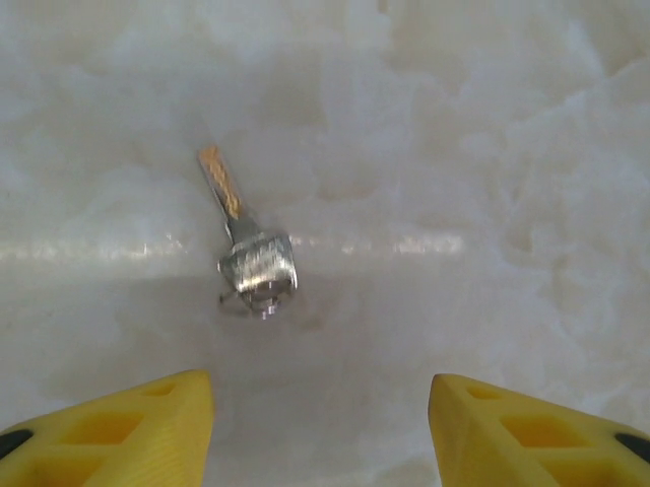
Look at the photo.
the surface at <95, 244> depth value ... 4.7 inches.
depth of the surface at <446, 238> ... 5.7 inches.
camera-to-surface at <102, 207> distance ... 4.6 inches.
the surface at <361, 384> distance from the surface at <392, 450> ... 1.2 inches.
